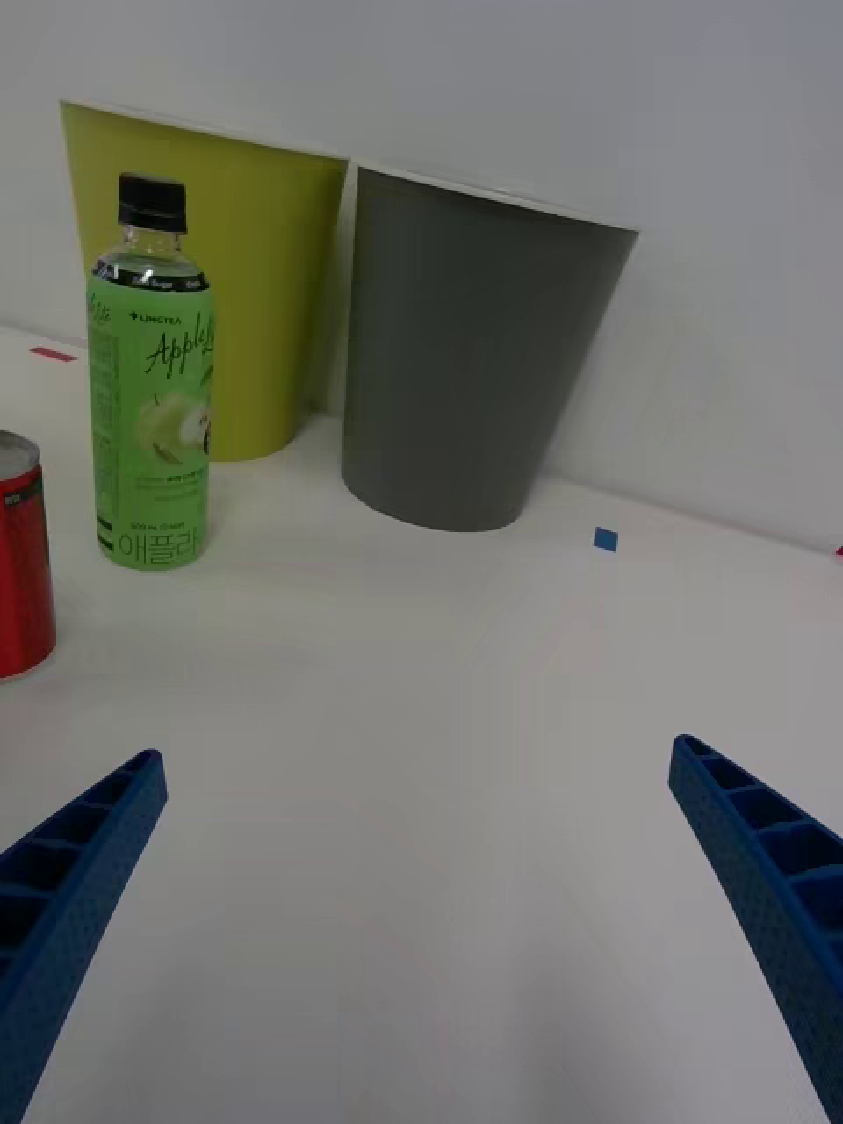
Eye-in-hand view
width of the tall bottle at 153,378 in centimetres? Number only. 6.3
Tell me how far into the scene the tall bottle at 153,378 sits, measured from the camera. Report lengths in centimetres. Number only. 34.8
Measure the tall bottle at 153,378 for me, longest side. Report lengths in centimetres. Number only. 20.7
